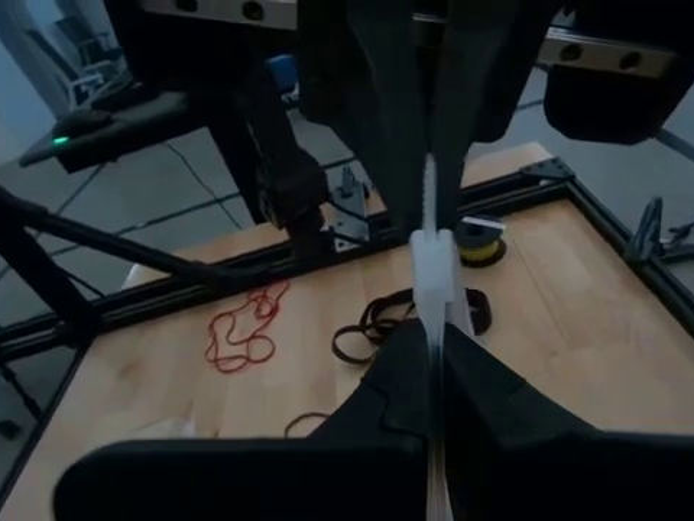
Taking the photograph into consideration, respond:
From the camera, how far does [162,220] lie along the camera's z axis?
281.9 cm

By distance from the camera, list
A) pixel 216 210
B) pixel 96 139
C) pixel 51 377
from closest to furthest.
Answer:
pixel 51 377, pixel 96 139, pixel 216 210

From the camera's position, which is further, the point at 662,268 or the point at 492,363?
the point at 662,268

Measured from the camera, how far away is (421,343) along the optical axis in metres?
0.09

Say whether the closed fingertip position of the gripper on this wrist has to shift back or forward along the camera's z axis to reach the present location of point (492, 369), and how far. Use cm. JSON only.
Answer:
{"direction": "back", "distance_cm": 3.2}

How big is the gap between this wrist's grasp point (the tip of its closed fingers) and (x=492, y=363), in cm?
3.0

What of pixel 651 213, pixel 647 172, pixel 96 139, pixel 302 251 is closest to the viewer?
pixel 651 213

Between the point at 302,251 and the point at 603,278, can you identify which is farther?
the point at 302,251

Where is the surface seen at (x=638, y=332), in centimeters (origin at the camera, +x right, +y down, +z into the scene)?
(28.2, 6.9, 43.1)

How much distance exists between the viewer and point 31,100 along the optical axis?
168.51 inches

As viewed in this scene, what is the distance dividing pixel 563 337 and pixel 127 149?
2.879 feet

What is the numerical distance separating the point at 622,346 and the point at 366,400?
1.467 ft

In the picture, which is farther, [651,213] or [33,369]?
[33,369]

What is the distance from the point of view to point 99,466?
36 millimetres

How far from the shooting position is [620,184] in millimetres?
1797

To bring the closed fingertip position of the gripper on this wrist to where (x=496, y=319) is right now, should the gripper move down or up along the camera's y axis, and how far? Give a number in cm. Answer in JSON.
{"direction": "down", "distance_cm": 4.5}

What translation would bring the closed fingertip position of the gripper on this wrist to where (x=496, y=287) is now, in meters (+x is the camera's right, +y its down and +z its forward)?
(0.159, 0.012, 0.434)

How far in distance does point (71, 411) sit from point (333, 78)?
0.62 meters

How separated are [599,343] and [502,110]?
1.211 ft

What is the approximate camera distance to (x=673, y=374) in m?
0.39

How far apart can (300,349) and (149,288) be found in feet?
1.04

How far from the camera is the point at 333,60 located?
14.1cm

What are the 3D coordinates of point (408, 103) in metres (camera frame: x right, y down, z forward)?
(0.015, -0.037, 0.111)

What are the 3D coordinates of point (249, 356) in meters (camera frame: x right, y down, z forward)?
(-0.118, 0.118, 0.583)

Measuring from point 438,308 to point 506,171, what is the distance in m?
0.68

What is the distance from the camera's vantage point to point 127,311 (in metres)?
0.73

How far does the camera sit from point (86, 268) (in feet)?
8.34
